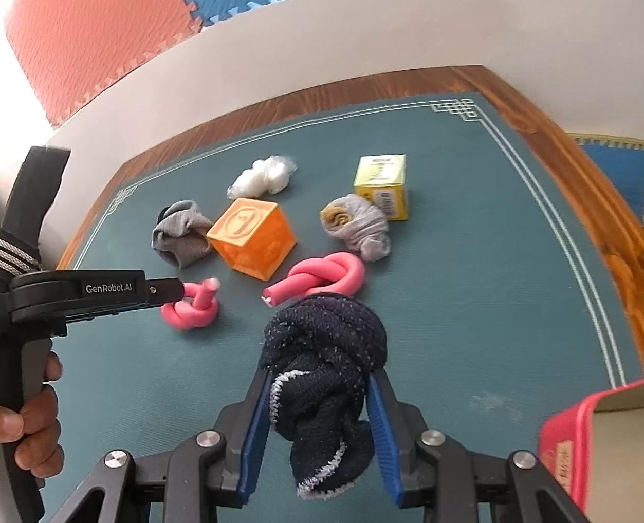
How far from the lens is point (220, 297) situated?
0.304m

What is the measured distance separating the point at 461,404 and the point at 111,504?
0.204m

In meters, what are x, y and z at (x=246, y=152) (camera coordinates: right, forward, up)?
(-0.124, 0.496, 0.183)

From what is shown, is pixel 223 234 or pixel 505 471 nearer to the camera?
pixel 505 471

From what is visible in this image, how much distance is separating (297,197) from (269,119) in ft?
0.956

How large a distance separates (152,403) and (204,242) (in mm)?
181

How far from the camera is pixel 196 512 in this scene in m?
0.044

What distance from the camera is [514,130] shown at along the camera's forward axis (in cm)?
36.0

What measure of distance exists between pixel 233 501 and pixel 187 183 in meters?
0.521

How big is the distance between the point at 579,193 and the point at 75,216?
1.375 meters

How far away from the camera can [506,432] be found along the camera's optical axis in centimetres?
15.9

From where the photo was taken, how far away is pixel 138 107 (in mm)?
658

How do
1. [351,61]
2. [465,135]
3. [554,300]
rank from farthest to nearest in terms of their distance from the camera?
[351,61] > [465,135] > [554,300]

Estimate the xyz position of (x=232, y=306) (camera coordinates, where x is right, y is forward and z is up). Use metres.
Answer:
(-0.086, 0.291, -0.042)

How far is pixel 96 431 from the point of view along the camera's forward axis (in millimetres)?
239

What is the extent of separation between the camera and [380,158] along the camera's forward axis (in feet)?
0.986

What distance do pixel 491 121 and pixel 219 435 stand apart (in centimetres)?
49.0

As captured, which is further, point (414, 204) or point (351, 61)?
point (351, 61)

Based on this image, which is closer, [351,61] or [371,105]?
[371,105]

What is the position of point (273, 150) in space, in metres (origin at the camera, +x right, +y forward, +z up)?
(-0.074, 0.469, 0.174)

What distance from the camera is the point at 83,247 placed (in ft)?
1.671

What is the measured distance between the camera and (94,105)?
0.632 metres

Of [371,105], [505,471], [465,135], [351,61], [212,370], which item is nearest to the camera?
[505,471]
